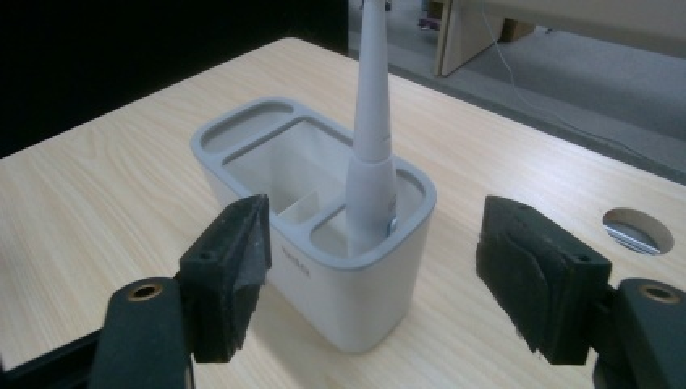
please estimate depth for the point at (101, 195)
(in centimetres)
About 35.1 cm.
Can you tell how far the point at (450, 180) is from the camera, in centimetres?
About 34.4 cm.
is the point at (44, 64) nearer to camera compared to the point at (499, 247)
No.
What's the front-to-back distance from the point at (366, 222) to the point at (512, 148), relative to the camera, in centimetres?
About 21.7 cm.
Guess how far the point at (495, 153) is from the lens. (in centimetres)
About 37.1 cm.
